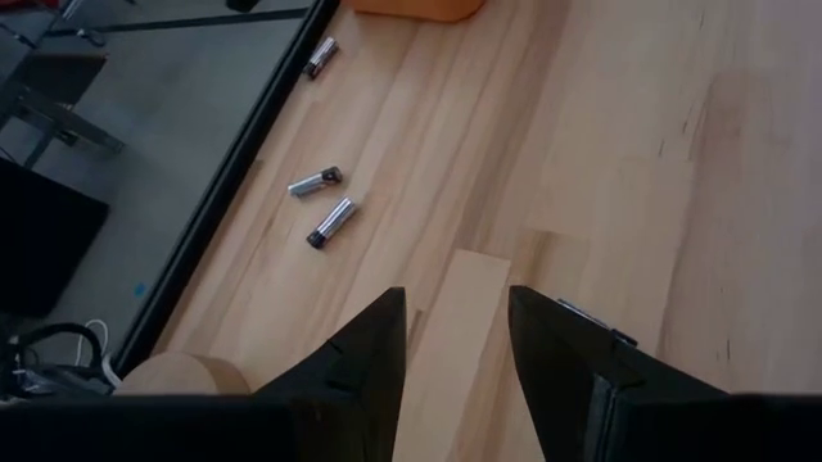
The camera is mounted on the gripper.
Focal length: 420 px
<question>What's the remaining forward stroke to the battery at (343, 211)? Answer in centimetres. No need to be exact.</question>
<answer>Around 23 centimetres to go.</answer>
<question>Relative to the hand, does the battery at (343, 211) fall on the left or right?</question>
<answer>Confirmed: left.</answer>
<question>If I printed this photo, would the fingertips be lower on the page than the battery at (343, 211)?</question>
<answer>Yes.</answer>
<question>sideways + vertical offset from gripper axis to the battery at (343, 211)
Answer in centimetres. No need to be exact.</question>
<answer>It's 7 centimetres left and 4 centimetres down in the gripper's frame.</answer>
